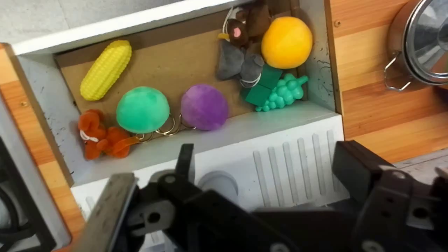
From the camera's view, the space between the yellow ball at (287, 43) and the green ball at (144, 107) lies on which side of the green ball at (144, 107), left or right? Right
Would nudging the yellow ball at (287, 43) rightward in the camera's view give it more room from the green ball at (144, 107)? Yes
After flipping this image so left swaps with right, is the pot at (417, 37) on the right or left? Left
